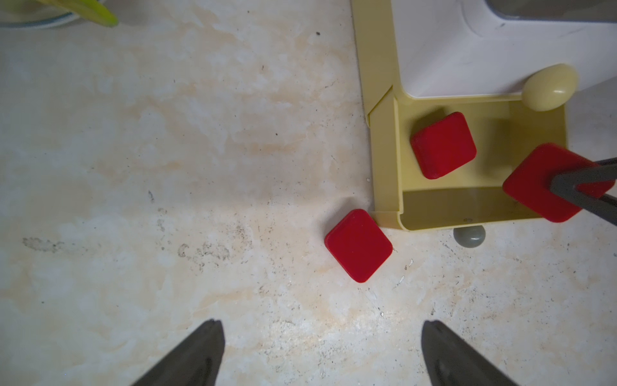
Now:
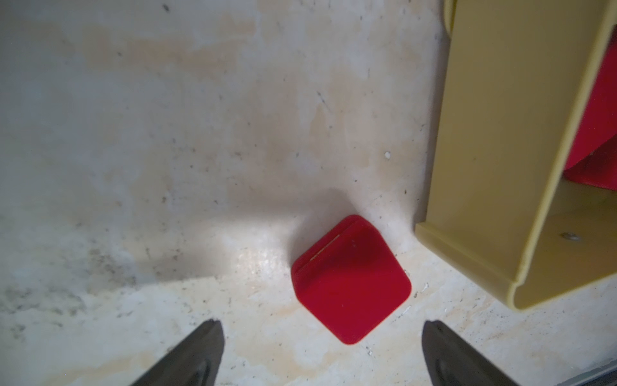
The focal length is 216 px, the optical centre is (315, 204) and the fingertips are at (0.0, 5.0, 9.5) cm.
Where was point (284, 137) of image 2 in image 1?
[318, 174]
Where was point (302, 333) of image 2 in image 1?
[332, 288]
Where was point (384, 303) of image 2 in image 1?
[377, 255]
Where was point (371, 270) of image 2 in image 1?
[365, 233]
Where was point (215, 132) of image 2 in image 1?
[290, 173]
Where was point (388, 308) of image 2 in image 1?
[380, 259]
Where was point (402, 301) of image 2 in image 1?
[388, 255]
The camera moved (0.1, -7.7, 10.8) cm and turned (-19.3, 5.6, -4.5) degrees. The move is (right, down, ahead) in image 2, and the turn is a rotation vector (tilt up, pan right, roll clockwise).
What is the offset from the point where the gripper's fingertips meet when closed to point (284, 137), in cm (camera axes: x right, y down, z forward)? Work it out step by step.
Same point in image 1: (318, 174)
Lens distortion: small
Corrected for the turn = (318, 174) rotated by (19.3, -5.6, 4.5) degrees = (302, 92)
Parallax in y = 92 − 137 = -45 px
Pixels from centre = 92 − 204 = -112 px
Depth = (focal length × move down − pixels from centre × move ahead) ÷ parallax = (216 × (-7.7) − (-112) × 10.8) ÷ (-45) = (-1663.2 − (-1209.6)) ÷ (-45) = -453.6 ÷ (-45) = 10.1 cm
Right of the camera ≈ -1.4 cm
Down from the camera ≈ -2.9 cm
Offset = (right, down, depth) − fingertips = (-1.4, -2.9, 10.1) − (0.0, 5.0, 9.5) = (-1.4, -7.9, 0.6) cm
Between the fingers? no
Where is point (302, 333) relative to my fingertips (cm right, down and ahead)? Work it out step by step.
Same point in image 1: (332, 288)
Lens distortion: small
Corrected for the turn = (332, 288) rotated by (19.3, -5.6, 4.5) degrees = (307, 211)
Parallax in y = 211 − 333 = -122 px
Pixels from centre = 211 − 204 = 7 px
Depth = (focal length × move down − pixels from centre × move ahead) ÷ parallax = (216 × (-7.7) − 7 × 10.8) ÷ (-122) = (-1663.2 − 75.6) ÷ (-122) = -1738.8 ÷ (-122) = 14.3 cm
Right of the camera ≈ -0.9 cm
Down from the camera ≈ 8.0 cm
Offset = (right, down, depth) − fingertips = (-0.9, 8.0, 14.3) − (0.0, 5.0, 9.5) = (-0.9, 3.0, 4.8) cm
Between the fingers? no
